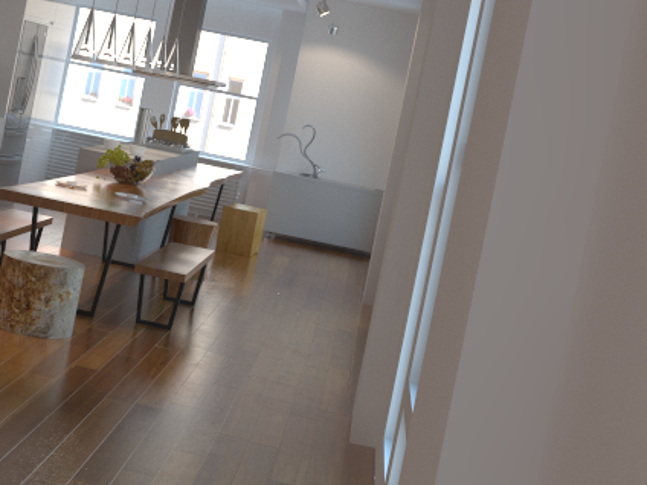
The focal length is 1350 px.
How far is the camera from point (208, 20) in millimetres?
15543

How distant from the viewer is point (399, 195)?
255 inches

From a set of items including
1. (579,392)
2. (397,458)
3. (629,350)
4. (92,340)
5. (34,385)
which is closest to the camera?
(629,350)

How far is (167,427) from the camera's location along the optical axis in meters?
6.17

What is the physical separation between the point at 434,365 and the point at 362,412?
4440mm

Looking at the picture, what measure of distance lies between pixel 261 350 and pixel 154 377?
4.66 ft

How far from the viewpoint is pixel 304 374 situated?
7.96 meters

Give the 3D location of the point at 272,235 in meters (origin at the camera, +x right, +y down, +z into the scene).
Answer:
(-0.57, -0.08, 15.11)

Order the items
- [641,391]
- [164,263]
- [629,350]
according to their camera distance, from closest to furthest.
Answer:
[641,391] → [629,350] → [164,263]

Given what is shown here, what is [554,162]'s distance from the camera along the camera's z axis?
1733mm

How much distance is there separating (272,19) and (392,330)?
9516mm

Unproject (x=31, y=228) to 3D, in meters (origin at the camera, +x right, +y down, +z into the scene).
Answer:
(-1.80, -0.09, 8.30)

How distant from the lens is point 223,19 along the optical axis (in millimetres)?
15539

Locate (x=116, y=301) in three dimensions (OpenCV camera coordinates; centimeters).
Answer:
(-139, 39, 907)

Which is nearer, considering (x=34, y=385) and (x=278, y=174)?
(x=34, y=385)

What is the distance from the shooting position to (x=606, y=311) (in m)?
1.52

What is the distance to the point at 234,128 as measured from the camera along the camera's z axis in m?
15.8

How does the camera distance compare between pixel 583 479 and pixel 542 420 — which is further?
pixel 542 420

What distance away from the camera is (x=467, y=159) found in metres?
2.32

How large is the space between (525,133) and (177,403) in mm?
5097

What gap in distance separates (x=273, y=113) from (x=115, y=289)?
633 cm

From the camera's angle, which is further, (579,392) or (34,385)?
(34,385)

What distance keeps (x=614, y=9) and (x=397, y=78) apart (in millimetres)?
13368
